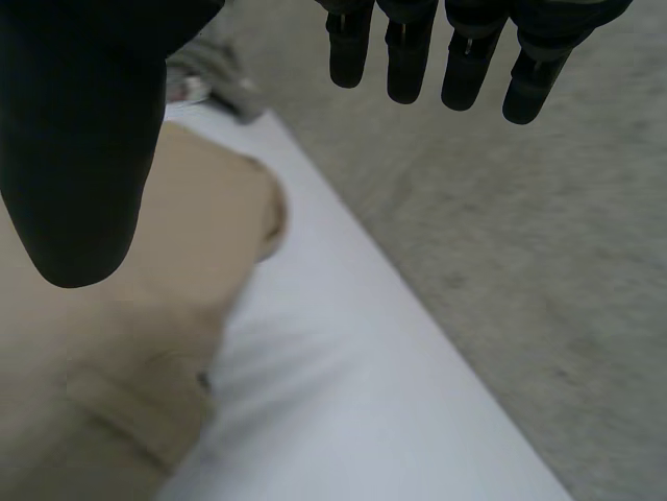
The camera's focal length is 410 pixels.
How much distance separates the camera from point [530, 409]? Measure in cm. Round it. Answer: 63
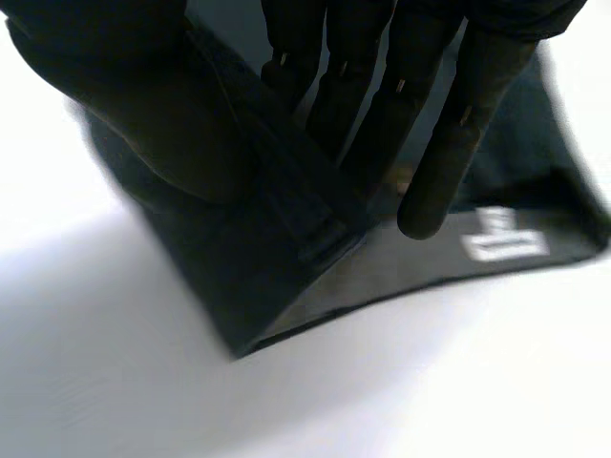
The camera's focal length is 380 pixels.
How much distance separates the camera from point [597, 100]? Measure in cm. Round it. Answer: 38
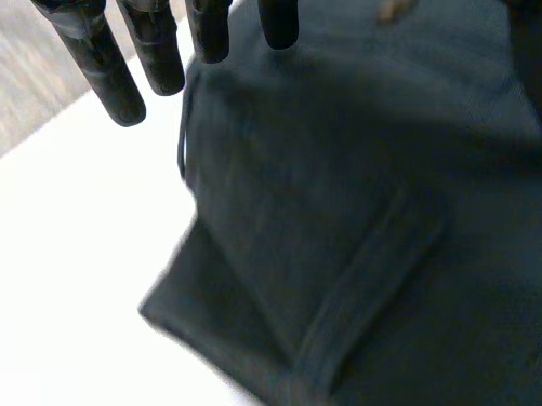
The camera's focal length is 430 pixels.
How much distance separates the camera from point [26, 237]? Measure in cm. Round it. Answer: 33
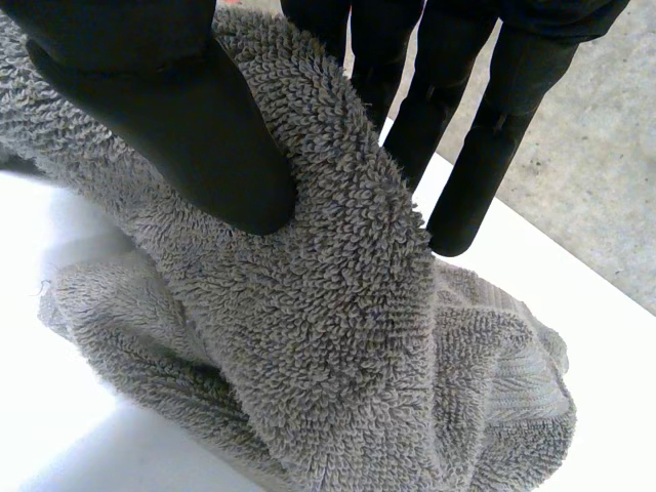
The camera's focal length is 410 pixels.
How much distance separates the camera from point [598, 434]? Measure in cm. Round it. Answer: 27
